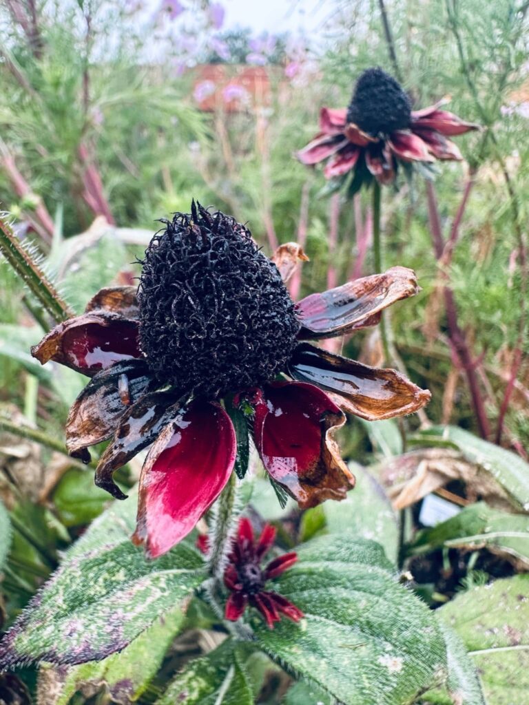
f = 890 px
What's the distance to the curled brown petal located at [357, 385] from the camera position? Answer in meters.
Along the camera's viewing axis, the curled brown petal located at [357, 385] is 0.107 m out.
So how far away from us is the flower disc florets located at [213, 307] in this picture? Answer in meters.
The image puts the flower disc florets located at [213, 307] at a depth of 0.102 m.
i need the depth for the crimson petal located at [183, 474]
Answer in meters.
The depth of the crimson petal located at [183, 474] is 0.097 m.
